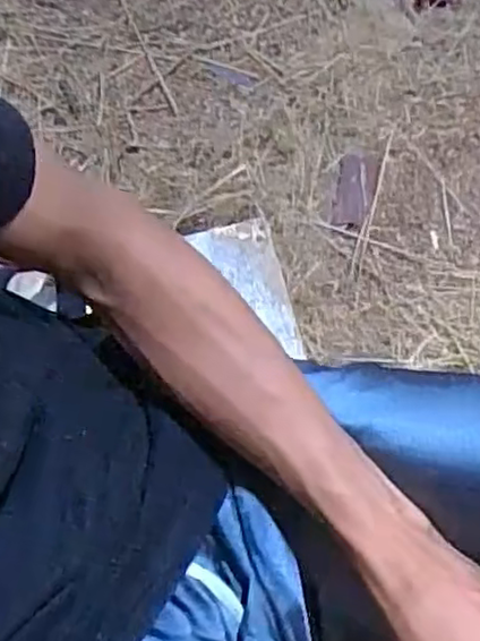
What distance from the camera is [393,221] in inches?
33.07

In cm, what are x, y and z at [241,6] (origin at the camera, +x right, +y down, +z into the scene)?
(0.2, -41.0, 92.6)

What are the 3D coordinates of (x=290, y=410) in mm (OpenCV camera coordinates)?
(28, 48, 408)

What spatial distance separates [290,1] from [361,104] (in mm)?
189

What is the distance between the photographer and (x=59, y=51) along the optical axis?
0.90 metres

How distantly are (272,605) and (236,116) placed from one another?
1.963 feet

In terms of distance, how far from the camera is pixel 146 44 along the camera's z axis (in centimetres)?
90.8

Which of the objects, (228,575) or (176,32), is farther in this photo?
(176,32)

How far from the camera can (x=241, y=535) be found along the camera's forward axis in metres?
0.44

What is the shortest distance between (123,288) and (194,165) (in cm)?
46.7

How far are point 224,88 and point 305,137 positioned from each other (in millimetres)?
122

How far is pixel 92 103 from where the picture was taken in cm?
89.7

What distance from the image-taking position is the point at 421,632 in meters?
0.37

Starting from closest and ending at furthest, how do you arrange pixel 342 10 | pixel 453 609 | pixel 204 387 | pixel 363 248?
pixel 453 609 < pixel 204 387 < pixel 363 248 < pixel 342 10

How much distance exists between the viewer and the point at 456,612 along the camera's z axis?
37.3cm

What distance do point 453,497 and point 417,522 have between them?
0.077 feet

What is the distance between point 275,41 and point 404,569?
71.8 cm

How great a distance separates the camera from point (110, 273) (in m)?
0.39

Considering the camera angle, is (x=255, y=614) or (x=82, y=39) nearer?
(x=255, y=614)

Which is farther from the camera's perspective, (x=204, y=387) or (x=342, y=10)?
(x=342, y=10)

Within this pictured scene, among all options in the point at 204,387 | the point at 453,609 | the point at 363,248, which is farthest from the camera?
the point at 363,248

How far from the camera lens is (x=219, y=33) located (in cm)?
92.1

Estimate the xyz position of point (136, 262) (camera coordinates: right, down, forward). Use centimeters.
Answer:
(-5.4, -3.2, 39.2)
